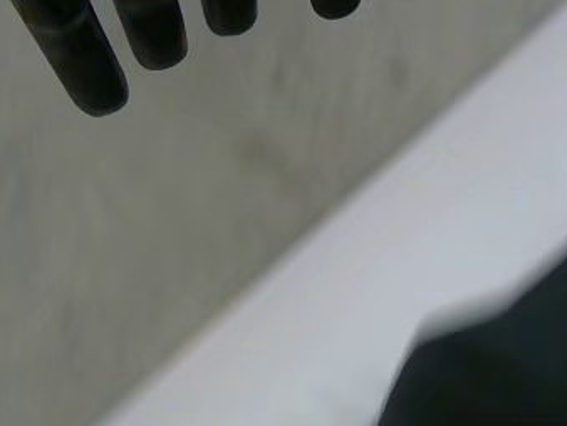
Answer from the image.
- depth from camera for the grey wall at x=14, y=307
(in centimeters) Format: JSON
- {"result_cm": 60.7}
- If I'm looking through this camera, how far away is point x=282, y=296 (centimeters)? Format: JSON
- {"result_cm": 62.4}
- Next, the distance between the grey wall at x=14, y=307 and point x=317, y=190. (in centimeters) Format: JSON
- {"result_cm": 31.1}
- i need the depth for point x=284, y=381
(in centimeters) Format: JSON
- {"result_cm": 50.3}
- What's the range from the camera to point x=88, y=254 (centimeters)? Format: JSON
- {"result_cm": 62.5}
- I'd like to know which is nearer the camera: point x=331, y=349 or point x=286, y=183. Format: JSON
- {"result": "point x=331, y=349"}
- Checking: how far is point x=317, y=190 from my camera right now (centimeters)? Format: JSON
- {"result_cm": 70.2}
